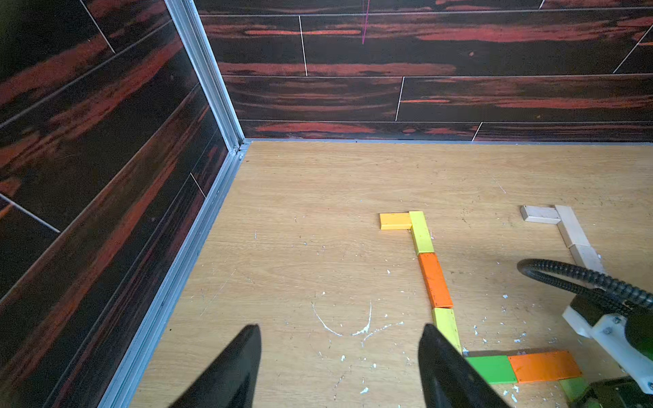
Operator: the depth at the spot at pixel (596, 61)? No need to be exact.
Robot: About 46 cm from the camera.
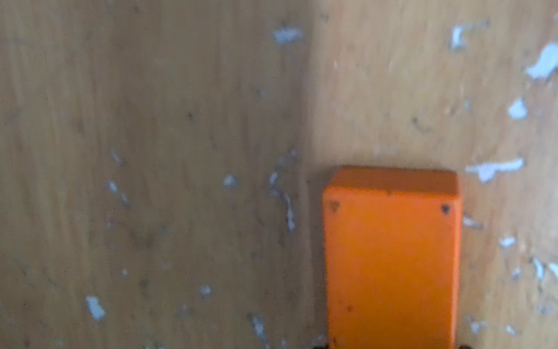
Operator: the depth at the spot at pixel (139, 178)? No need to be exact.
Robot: About 11 cm from the camera.
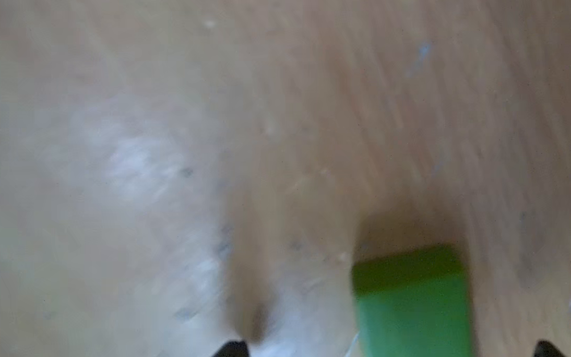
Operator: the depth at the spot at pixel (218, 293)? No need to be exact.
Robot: About 11 cm from the camera.
